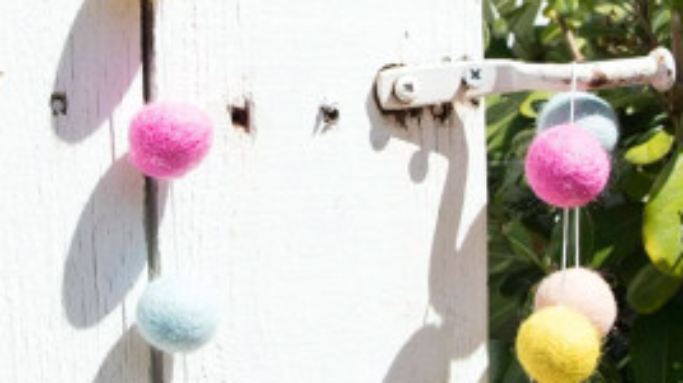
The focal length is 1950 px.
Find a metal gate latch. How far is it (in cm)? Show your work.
Position in the image: (513, 77)
Opposite edges: (375, 88), (674, 70)
Apparent span = sqrt((674 - 375)^2 + (88 - 70)^2) = 300 px
True span ≈ 9.1 cm
Distance from the camera = focal length * true span / apparent span = 1950 * 9.1 / 300 = 59.1 cm
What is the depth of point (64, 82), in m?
0.557
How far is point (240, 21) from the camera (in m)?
0.577
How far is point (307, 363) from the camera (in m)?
0.583
